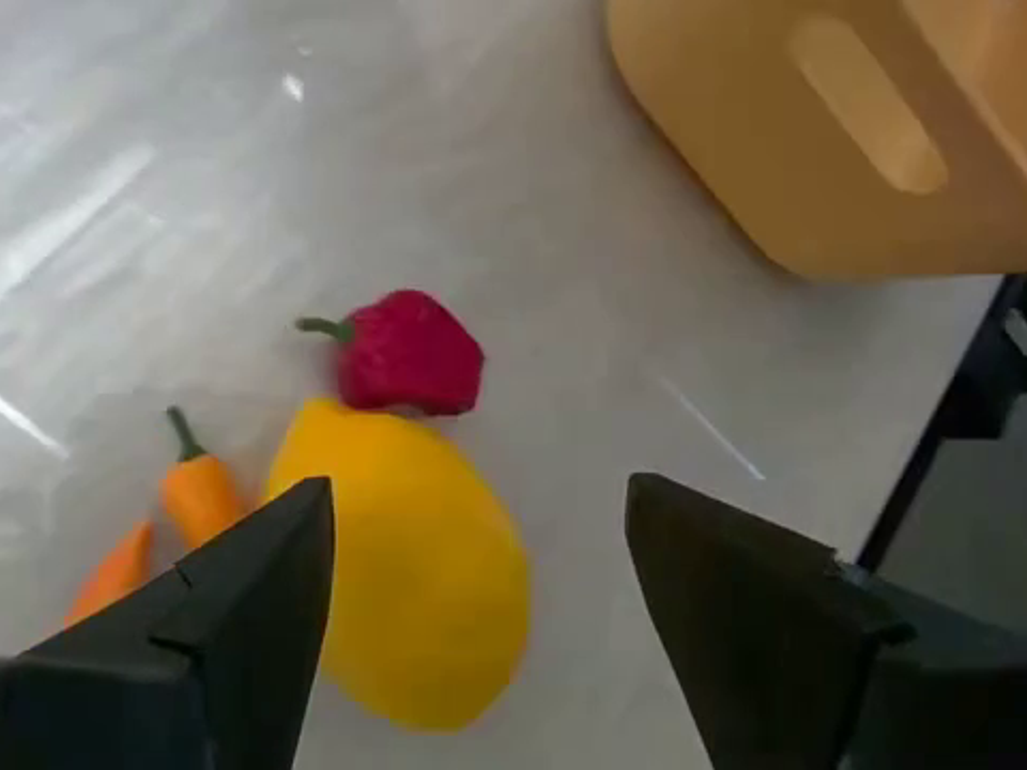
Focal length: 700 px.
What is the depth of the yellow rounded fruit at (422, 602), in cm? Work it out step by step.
Actual size ≈ 6.1 cm
Edges: (360, 413), (463, 726)
Apparent size = √((463 − 360)² + (726 − 413)²) = 330 px
Depth = focal length × actual size / apparent size = 700 × 6.1 / 330 = 12.9 cm
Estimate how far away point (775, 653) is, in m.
0.07
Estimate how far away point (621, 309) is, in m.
0.20
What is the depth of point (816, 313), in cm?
22.4
